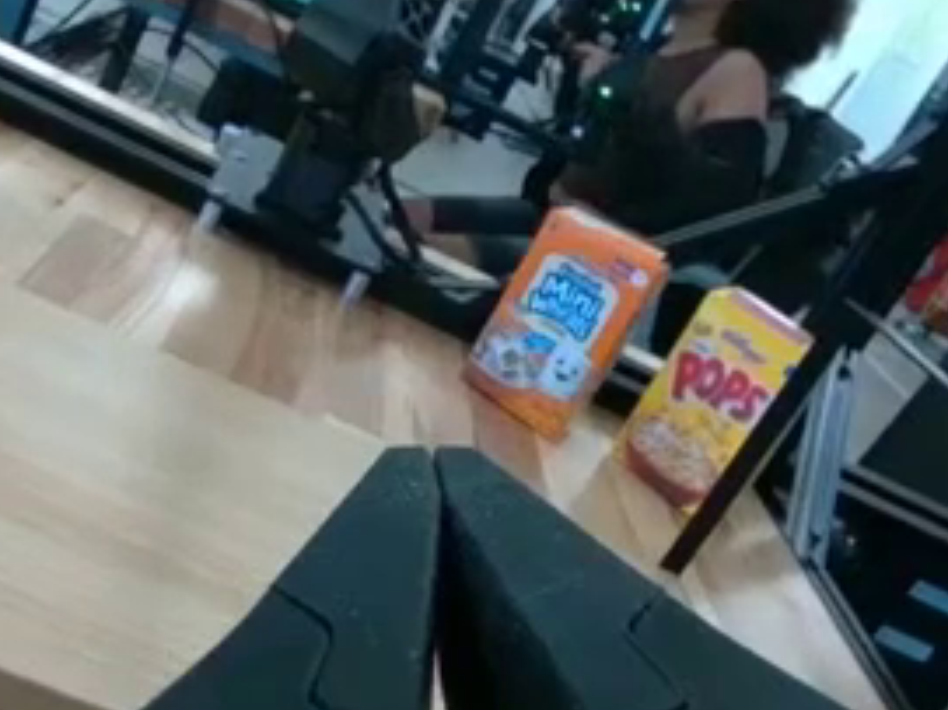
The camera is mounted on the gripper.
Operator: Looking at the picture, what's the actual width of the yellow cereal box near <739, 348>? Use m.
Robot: 0.059 meters
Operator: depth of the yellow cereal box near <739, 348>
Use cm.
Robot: 66.9 centimeters
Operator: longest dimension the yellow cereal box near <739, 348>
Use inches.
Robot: 5.1 inches
